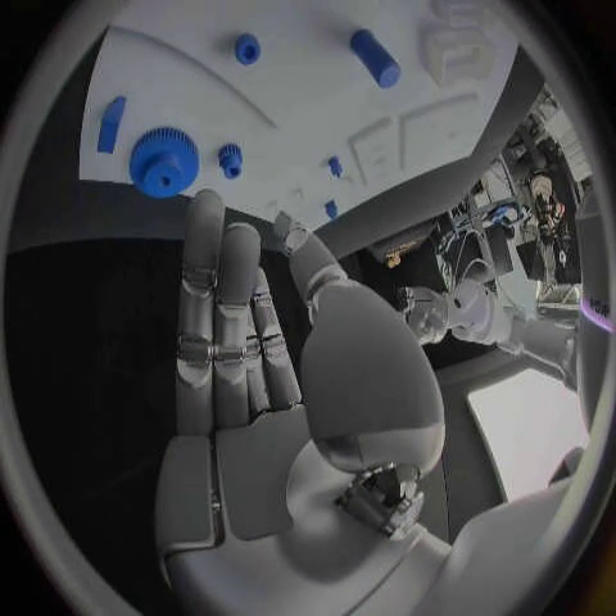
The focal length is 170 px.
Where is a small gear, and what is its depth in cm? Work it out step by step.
Location: (231, 161)
Endpoints: (230, 144), (230, 179)
Span in the image = 179 − 144 = 35 px
Real span ≈ 2.6 cm
Depth = focal length × real span ÷ span in the image = 170 × 2.6 ÷ 35 = 12.6 cm
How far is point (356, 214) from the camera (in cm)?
37.0
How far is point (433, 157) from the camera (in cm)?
19.0
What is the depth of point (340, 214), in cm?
34.9
